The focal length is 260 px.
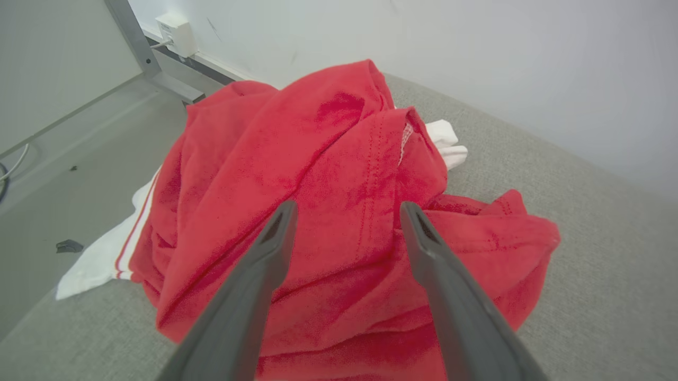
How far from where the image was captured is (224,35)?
1.885ft

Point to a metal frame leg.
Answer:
[137, 53]

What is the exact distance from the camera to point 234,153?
136 millimetres

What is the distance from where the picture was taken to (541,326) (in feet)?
0.467

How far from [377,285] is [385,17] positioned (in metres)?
0.428

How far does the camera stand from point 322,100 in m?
0.139

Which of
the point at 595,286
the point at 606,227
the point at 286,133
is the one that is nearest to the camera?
the point at 286,133

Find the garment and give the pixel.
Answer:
(328, 174)

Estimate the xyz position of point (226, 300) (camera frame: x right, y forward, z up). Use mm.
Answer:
(-29, 66, -26)

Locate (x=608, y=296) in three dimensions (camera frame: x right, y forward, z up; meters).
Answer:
(0.175, 0.156, -0.062)

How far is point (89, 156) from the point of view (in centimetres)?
55.7

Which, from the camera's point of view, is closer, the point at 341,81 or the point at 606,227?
the point at 341,81

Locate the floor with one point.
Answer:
(68, 177)

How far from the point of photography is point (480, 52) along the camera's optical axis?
0.360m

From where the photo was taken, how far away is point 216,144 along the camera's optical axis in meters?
0.149

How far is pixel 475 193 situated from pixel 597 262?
0.094 m

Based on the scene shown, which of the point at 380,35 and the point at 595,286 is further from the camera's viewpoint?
the point at 380,35

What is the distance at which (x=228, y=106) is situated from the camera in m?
0.161

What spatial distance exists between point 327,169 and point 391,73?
391mm

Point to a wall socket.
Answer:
(178, 32)

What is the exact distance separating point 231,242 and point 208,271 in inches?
0.68
